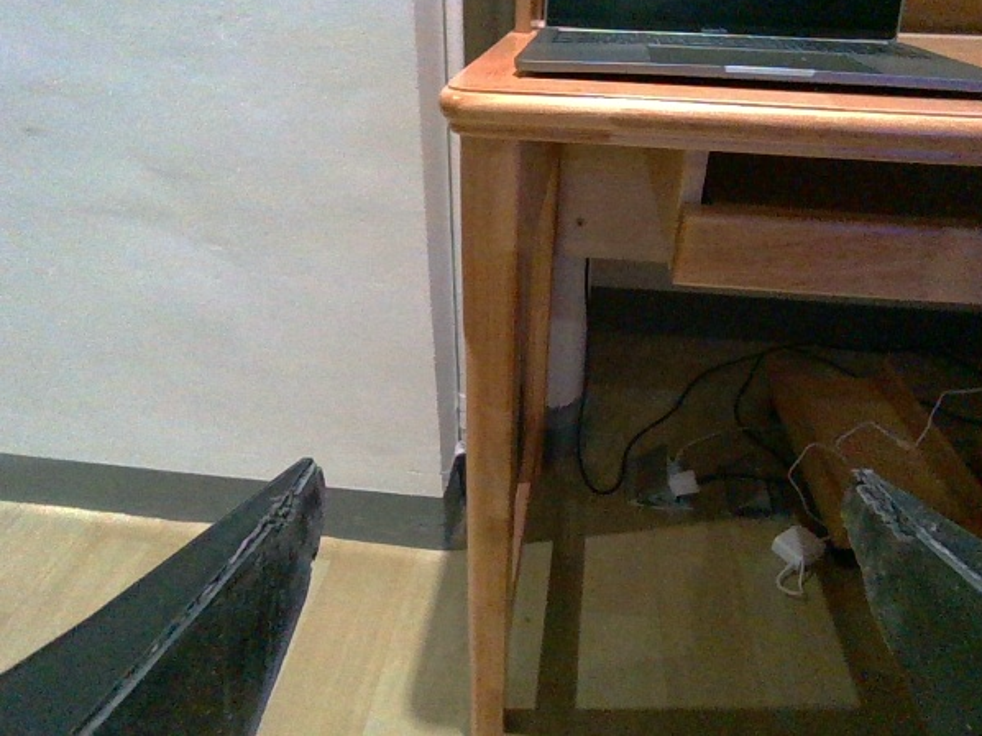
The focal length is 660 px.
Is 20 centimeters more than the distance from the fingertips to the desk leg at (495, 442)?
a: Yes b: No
b
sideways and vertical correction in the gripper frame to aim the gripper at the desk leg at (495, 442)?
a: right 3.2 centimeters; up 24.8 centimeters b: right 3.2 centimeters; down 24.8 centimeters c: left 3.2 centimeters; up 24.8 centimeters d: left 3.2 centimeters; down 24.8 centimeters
d
